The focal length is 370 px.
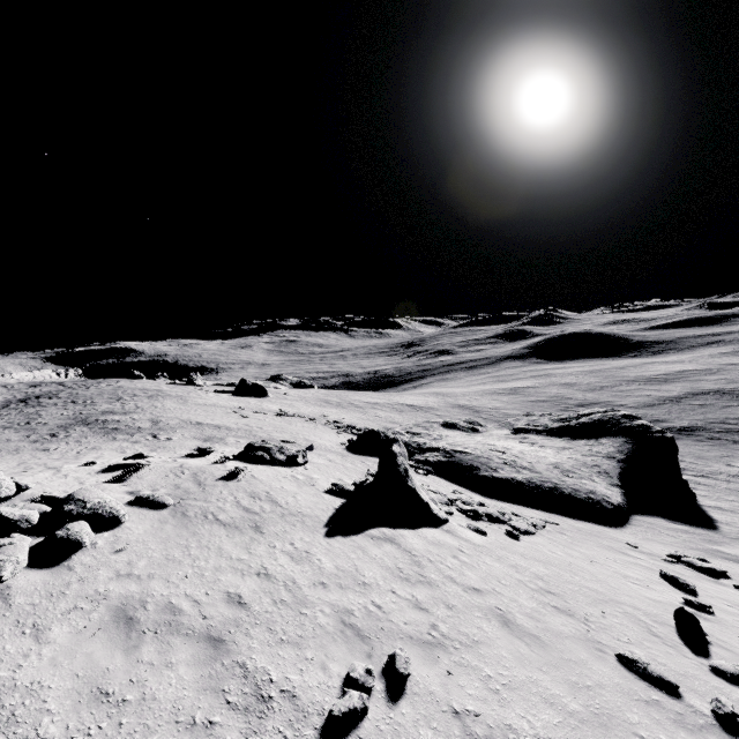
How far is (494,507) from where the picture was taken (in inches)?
719

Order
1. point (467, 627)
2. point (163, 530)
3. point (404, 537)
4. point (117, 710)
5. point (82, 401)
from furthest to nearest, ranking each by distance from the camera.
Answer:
point (82, 401)
point (404, 537)
point (163, 530)
point (467, 627)
point (117, 710)

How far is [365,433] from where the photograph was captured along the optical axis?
3027 centimetres

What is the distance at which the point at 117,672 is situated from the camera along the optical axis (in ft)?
19.4

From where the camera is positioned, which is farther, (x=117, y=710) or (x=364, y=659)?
(x=364, y=659)

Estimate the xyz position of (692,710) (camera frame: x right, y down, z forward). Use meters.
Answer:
(6.50, 6.87, 7.44)

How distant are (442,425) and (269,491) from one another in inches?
1252

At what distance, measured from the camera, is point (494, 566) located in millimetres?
12008

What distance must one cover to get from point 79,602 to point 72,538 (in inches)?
73.9

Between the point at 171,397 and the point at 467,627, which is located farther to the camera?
the point at 171,397

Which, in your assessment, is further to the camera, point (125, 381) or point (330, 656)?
point (125, 381)

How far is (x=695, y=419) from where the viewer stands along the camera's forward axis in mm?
47406

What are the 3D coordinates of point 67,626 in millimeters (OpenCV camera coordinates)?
(-5353, 4555, 6551)

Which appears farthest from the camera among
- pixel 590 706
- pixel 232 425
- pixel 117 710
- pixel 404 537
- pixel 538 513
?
pixel 232 425

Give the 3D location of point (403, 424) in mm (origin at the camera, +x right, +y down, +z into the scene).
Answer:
(4313, 6944, 46781)

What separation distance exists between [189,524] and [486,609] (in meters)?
8.35

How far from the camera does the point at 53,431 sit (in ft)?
90.0

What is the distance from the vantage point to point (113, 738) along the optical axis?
16.6ft

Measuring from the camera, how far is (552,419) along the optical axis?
138 ft

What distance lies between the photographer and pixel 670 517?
76.7ft

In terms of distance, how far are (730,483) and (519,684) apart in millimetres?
35967

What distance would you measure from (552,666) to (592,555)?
29.7 feet

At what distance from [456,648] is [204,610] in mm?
5366
